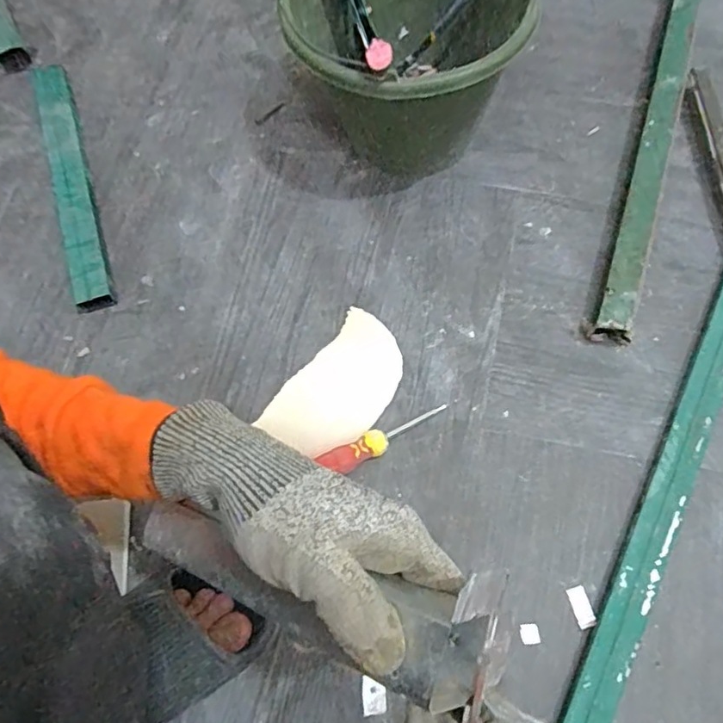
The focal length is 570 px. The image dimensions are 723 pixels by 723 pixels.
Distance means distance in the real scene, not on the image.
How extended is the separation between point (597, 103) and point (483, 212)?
8.86 inches

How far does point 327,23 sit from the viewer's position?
2.206ft

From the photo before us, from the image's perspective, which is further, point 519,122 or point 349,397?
point 519,122

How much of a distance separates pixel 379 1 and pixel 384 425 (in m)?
0.497

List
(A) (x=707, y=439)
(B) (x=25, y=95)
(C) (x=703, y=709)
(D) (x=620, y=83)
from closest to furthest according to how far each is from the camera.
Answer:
(C) (x=703, y=709), (A) (x=707, y=439), (D) (x=620, y=83), (B) (x=25, y=95)

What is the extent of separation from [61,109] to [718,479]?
0.891m

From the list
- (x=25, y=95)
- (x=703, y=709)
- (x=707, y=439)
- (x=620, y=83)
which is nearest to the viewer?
(x=703, y=709)

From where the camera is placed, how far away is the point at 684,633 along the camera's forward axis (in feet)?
1.541

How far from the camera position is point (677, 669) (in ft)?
1.508

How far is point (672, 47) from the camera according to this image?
0.714m

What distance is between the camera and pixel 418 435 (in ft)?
1.895

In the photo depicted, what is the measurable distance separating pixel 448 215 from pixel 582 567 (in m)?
0.421

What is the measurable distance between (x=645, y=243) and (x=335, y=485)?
1.608ft

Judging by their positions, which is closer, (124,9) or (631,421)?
(631,421)

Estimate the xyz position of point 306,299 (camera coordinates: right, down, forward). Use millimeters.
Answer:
(-56, -64, 659)

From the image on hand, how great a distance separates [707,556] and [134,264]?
69.3 centimetres

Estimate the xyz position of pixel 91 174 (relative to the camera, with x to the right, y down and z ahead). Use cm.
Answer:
(-32.6, -22.3, 77.4)

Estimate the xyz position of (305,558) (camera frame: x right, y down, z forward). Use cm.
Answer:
(-2.3, 8.7, 24.3)

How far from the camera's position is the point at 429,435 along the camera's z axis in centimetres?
57.7

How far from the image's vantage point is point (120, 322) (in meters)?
0.678

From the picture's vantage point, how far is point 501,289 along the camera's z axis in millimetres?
638

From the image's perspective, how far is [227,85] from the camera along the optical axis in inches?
32.02

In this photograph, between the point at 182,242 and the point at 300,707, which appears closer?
the point at 300,707
